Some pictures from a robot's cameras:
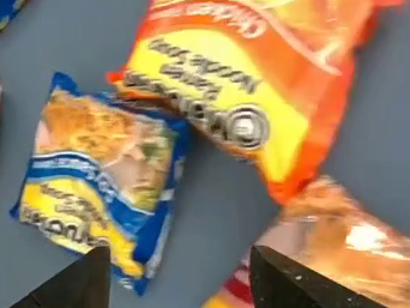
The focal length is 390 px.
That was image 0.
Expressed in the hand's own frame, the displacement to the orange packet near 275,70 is 4.4 cm right, 4.9 cm up and 8.7 cm forward.
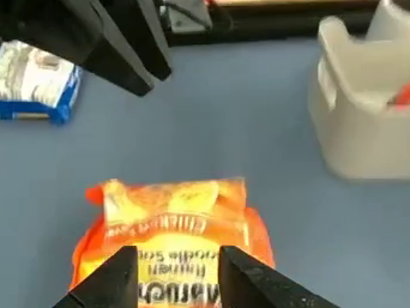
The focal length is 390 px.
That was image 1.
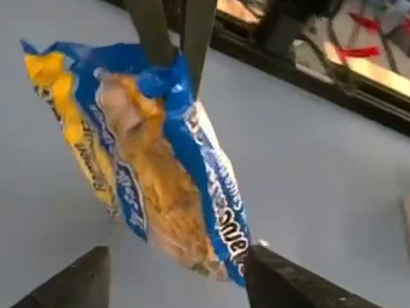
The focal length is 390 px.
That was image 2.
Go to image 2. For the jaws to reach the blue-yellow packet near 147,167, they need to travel 1.2 cm left, 1.7 cm up and 4.2 cm forward.
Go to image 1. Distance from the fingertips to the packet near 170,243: 14.5 cm.
